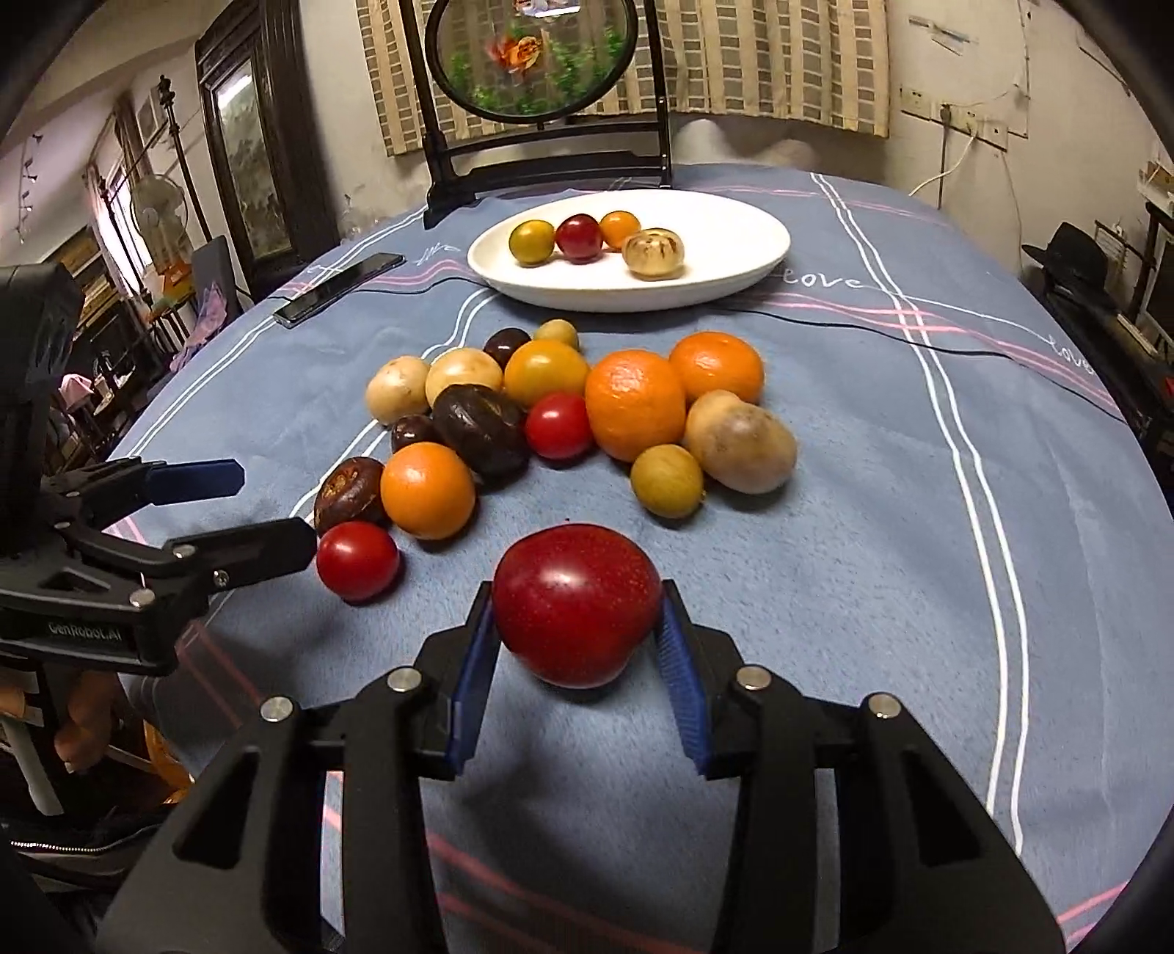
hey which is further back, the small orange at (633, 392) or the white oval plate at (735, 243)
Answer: The white oval plate
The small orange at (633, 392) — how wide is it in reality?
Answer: 3.8 cm
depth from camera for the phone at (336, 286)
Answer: 41.7 cm
